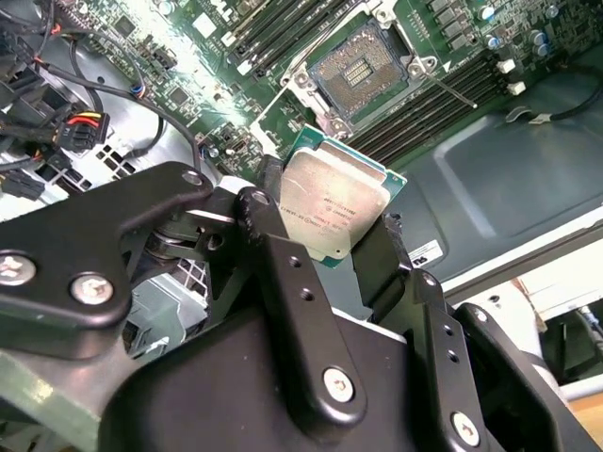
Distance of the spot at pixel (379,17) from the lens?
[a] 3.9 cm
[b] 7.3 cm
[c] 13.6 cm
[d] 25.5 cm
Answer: d
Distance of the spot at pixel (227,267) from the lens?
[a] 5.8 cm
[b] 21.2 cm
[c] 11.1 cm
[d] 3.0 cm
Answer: c
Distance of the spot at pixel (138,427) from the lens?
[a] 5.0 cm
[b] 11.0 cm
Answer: a
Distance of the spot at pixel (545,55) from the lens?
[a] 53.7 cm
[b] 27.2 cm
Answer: b
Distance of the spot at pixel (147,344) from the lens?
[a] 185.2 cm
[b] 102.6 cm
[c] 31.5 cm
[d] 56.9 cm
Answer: c
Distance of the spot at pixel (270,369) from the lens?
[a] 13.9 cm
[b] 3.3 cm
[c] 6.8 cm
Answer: c
